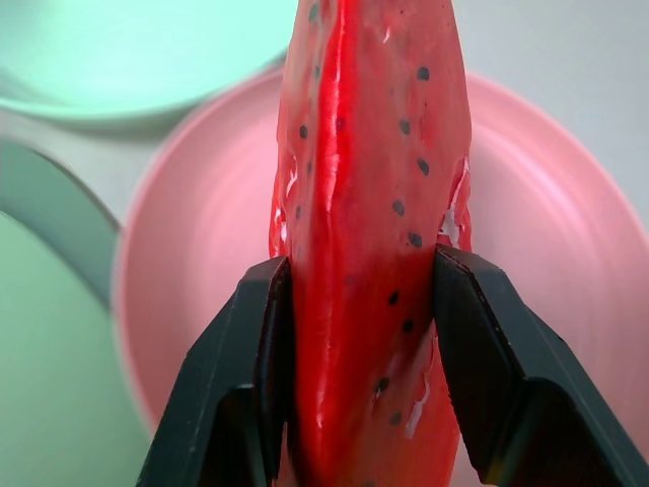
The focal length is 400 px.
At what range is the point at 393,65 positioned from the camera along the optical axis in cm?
8.5

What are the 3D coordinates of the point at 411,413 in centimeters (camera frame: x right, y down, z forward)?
(2.1, 3.9, 9.3)

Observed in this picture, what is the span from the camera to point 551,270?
0.17 m

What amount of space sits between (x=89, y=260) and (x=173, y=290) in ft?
0.12

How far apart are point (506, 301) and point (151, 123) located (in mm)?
158

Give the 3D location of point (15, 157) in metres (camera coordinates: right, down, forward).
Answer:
(-0.125, -0.035, 0.164)

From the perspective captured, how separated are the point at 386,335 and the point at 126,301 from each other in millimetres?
88

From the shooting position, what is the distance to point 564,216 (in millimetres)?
171

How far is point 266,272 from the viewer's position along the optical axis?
3.30 inches

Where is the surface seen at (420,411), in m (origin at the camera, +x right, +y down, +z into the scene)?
(0.024, 0.040, 0.096)

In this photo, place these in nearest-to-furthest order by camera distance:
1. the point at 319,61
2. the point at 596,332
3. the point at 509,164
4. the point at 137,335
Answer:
1. the point at 319,61
2. the point at 137,335
3. the point at 596,332
4. the point at 509,164

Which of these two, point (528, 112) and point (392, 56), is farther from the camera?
point (528, 112)

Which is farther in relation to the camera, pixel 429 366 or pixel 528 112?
pixel 528 112

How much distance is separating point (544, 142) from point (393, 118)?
0.13 meters

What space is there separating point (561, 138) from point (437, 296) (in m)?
0.13

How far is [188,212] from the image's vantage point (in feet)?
0.49

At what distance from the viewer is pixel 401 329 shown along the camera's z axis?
8.4 cm

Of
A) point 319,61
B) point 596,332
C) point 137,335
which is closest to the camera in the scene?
point 319,61

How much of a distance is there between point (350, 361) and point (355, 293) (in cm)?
1.2

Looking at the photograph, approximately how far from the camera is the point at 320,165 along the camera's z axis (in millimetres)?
74

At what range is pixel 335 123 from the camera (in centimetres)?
7.4

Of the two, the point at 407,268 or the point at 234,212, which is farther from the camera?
the point at 234,212

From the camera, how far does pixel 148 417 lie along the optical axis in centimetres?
11.7
